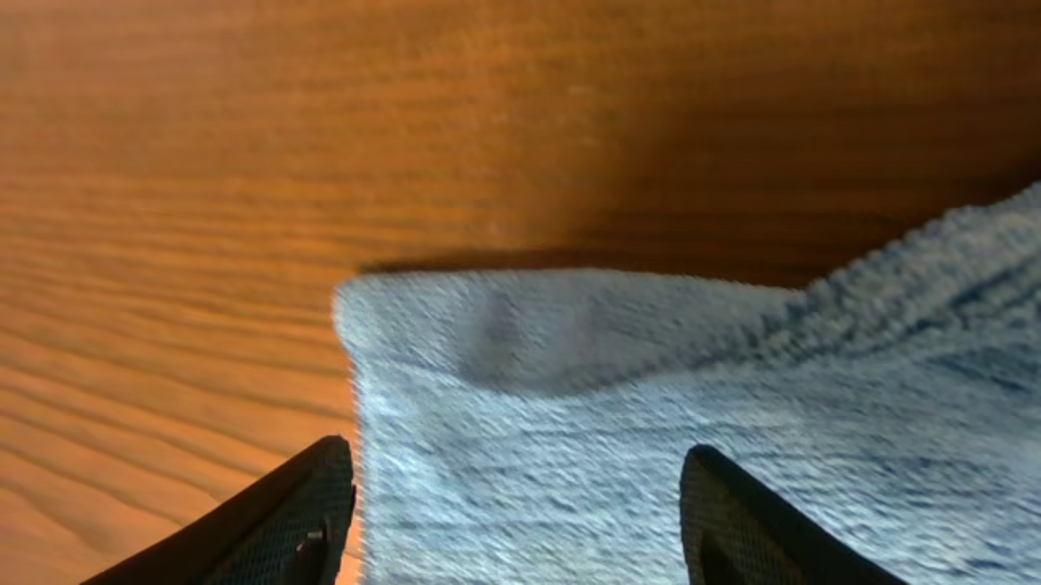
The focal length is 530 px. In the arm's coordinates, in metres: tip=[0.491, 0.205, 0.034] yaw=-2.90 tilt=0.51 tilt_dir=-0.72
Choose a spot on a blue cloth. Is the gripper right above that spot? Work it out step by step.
Blue cloth: at (550, 379)
Where the gripper would land: (564, 427)
Error right in the picture ~ -0.003 m
Error up in the picture ~ 0.012 m
Picture right, in the arm's axes = (cos(yaw), sin(yaw)) = (cos(-2.90), sin(-2.90)) = (-0.971, -0.239)
Picture up, in the arm's axes = (-sin(yaw), cos(yaw)) = (0.239, -0.971)
Move = error right * picture right + error up * picture up = -0.003 * (-0.971, -0.239) + 0.012 * (0.239, -0.971) = (0.006, -0.011) m
New position = tip + move = (0.491, 0.205) + (0.006, -0.011) = (0.497, 0.194) m
Distance to move = sqrt(0.006**2 + (-0.011)**2) = 0.013 m
Lined up (within 0.02 m)? 0.013 < 0.02, so yes
